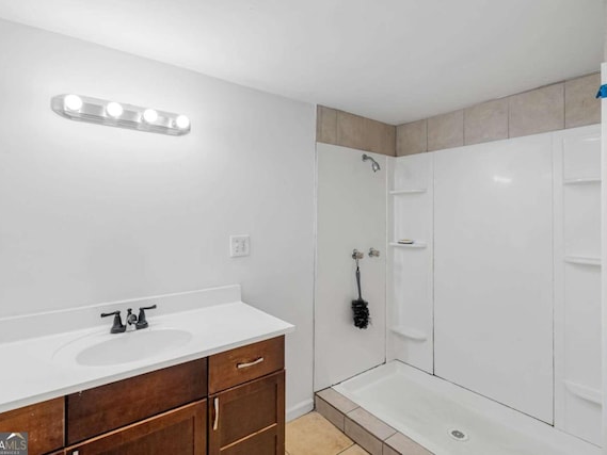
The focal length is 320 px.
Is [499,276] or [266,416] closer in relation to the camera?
[266,416]

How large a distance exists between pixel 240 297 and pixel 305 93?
133 cm

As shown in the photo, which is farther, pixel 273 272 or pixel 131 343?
pixel 273 272

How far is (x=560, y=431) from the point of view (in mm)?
1853

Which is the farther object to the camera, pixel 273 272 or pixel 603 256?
pixel 273 272

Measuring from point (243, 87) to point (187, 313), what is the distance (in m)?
1.32

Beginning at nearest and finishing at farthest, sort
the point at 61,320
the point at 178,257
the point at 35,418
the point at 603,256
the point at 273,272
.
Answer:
the point at 35,418 < the point at 603,256 < the point at 61,320 < the point at 178,257 < the point at 273,272

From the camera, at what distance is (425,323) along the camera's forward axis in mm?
2562

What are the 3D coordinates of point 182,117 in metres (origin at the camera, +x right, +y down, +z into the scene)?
(-0.61, -0.55, 1.58)

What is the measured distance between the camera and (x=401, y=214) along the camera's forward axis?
2730mm

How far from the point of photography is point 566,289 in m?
1.85

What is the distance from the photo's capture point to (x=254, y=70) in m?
1.69

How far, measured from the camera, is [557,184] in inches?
74.1

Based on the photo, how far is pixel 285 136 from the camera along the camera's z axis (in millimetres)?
2048

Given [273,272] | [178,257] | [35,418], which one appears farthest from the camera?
[273,272]

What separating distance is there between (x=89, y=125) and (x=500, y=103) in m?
2.43

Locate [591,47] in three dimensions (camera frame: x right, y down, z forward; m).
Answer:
(1.35, -0.84, 1.49)

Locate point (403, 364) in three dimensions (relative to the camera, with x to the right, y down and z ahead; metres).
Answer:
(0.85, 1.17, 2.69)

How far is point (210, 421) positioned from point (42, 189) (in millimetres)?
1181

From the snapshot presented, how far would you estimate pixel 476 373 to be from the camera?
2.26m

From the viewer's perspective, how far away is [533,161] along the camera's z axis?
6.49 feet

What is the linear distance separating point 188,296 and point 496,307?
1.99m

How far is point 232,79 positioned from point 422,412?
99.2 inches
